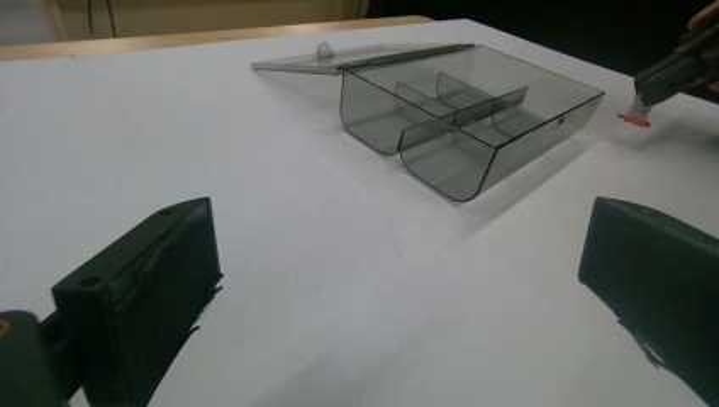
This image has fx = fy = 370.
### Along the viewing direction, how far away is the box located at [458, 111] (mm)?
Estimated at 272 mm.

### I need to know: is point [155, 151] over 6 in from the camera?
yes

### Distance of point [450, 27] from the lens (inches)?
Somewhere near 22.9 in.

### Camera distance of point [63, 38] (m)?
It's 1.209 m away.

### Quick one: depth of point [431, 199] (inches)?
8.9 in, roughly.

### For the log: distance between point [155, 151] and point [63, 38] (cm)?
roughly 140.4 cm

